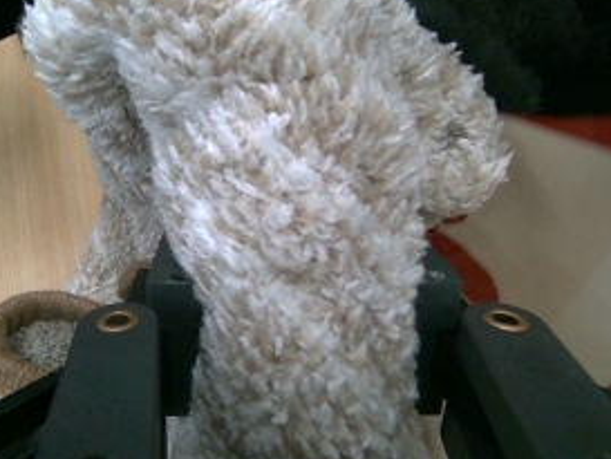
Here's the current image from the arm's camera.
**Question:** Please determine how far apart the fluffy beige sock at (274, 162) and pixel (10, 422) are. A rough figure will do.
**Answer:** 0.05 metres

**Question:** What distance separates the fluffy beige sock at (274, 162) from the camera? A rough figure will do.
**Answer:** 0.07 metres

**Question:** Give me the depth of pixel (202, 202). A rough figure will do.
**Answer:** 0.07 metres

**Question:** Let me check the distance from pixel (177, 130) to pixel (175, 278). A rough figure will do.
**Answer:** 0.02 metres

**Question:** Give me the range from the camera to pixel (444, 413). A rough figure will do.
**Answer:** 0.08 metres

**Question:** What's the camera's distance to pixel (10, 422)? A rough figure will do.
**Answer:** 0.06 metres

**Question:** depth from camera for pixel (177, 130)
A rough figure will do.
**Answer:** 0.07 metres

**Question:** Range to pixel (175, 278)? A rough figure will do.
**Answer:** 0.08 metres

